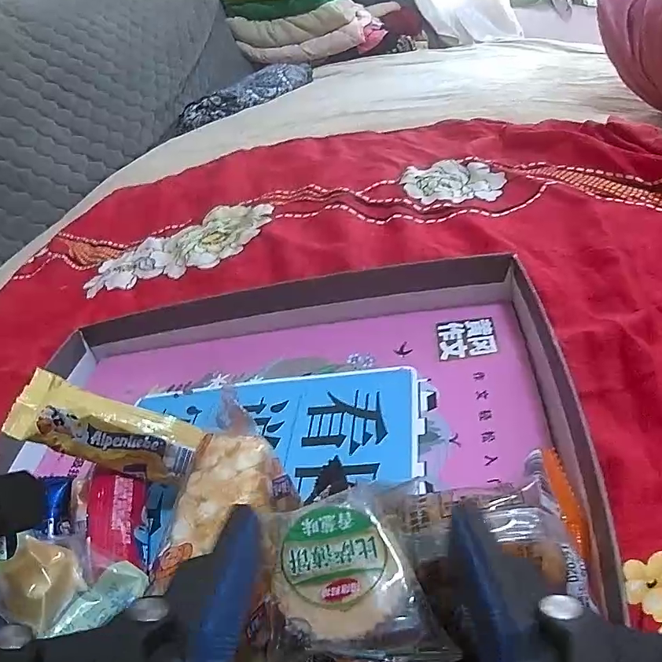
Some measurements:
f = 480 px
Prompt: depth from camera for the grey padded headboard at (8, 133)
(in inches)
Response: 24.8

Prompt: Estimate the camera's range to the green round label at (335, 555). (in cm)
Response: 11.3

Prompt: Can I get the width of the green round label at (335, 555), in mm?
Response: 26

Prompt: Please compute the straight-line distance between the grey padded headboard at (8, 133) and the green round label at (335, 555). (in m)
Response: 0.982

